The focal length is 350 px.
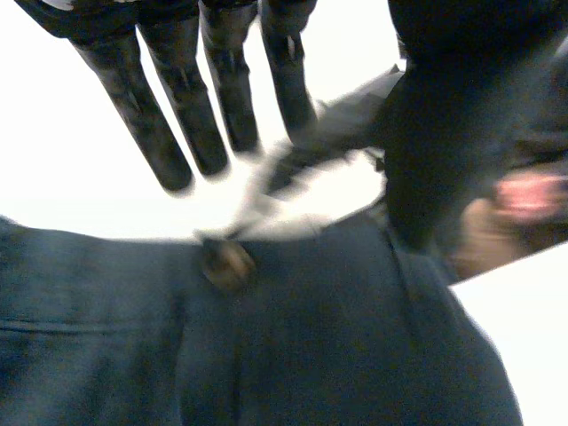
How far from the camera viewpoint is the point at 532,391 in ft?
1.00
